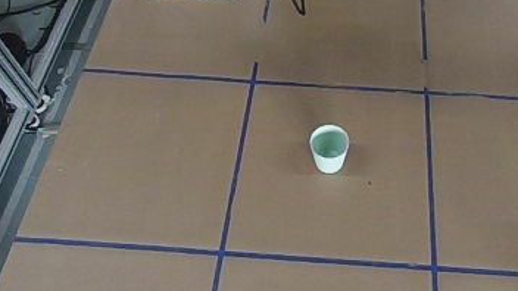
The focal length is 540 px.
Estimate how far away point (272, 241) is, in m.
1.033
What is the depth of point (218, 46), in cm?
131.2
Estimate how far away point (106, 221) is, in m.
1.058
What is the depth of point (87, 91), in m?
1.232
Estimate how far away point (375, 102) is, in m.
1.220
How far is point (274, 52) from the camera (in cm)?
130.3
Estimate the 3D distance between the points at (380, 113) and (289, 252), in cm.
36.6
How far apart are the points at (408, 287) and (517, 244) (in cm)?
22.9
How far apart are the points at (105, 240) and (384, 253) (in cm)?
53.3
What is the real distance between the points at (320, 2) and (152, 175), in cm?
60.4
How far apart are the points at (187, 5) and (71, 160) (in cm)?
48.9
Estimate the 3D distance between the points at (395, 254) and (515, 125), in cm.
40.5
